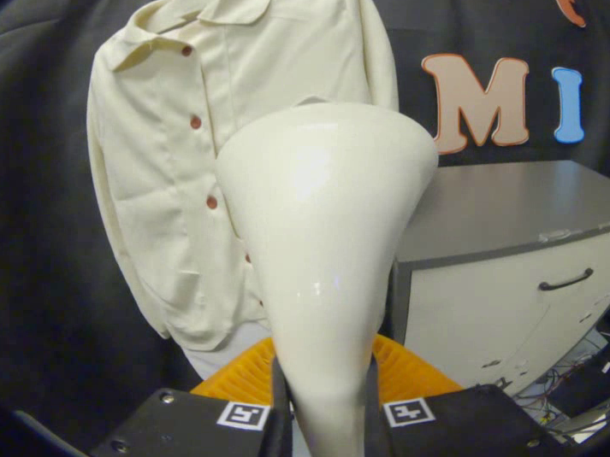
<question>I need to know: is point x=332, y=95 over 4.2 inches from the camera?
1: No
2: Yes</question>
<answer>2</answer>
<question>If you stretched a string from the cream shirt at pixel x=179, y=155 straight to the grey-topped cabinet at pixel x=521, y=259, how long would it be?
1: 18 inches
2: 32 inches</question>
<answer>1</answer>
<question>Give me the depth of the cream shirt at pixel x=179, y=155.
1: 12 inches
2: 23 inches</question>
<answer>1</answer>
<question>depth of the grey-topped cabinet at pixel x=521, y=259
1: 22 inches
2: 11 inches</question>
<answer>2</answer>
